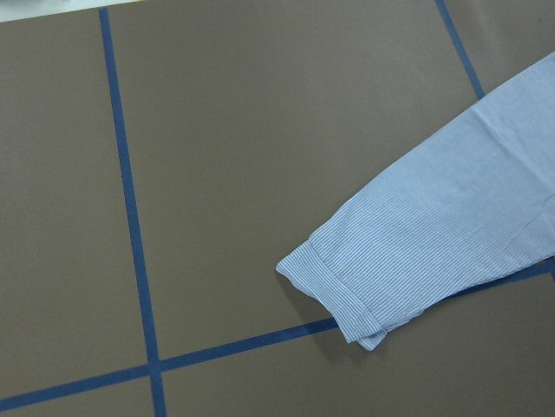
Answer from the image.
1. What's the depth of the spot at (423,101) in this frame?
17.8 in
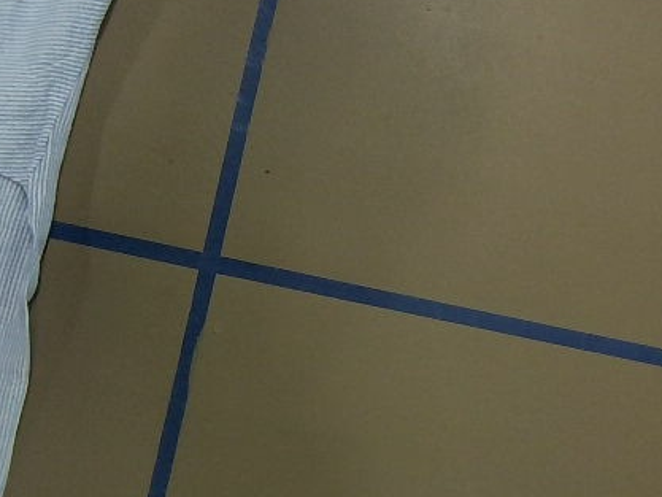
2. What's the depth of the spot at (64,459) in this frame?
16.1 in
